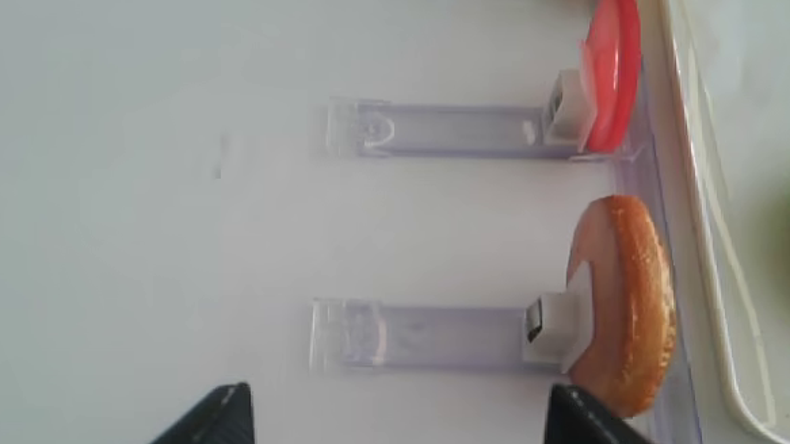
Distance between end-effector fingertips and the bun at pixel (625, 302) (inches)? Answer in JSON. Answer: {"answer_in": 6}
